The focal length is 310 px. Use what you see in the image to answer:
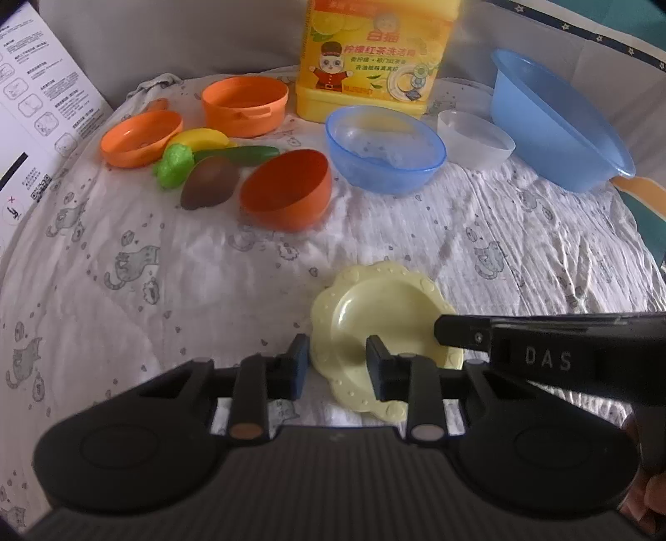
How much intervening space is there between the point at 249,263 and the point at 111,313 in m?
0.104

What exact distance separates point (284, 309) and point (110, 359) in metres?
0.119

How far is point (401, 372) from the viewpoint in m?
0.103

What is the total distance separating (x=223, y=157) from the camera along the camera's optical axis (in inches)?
8.97

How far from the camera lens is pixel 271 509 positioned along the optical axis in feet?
0.127

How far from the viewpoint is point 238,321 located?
176 mm

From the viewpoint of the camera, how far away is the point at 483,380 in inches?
3.22

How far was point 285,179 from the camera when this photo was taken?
203mm

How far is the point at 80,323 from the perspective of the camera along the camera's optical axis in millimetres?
155

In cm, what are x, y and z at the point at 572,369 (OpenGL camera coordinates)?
(7.3, -3.2, -7.1)

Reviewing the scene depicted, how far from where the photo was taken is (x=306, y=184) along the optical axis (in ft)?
0.627

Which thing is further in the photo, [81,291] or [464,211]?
[464,211]

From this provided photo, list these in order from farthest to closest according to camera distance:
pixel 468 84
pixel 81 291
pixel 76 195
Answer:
pixel 468 84
pixel 76 195
pixel 81 291

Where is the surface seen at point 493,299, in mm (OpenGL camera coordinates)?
(120, -25, -214)

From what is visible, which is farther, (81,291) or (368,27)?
(368,27)

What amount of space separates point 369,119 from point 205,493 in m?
0.299

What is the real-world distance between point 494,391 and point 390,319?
0.339 ft

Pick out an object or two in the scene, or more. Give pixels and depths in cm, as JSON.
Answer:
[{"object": "pale yellow plate", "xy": [377, 321], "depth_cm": 18.1}, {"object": "cat-printed cloth", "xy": [125, 266], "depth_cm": 18.4}]
